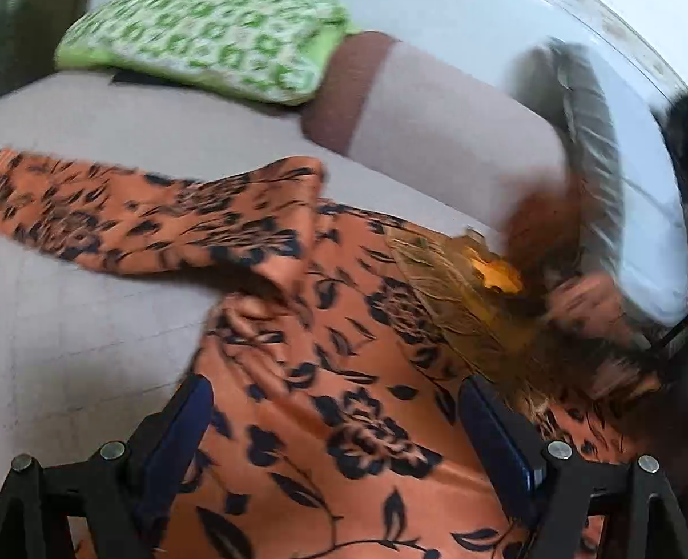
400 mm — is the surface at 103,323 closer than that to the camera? Yes
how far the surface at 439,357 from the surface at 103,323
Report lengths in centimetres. 24.6 cm
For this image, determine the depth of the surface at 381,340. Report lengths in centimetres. 26.0 cm
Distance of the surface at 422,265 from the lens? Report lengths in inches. 14.0 in
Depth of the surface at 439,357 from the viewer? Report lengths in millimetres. 270 mm
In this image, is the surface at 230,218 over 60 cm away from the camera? No
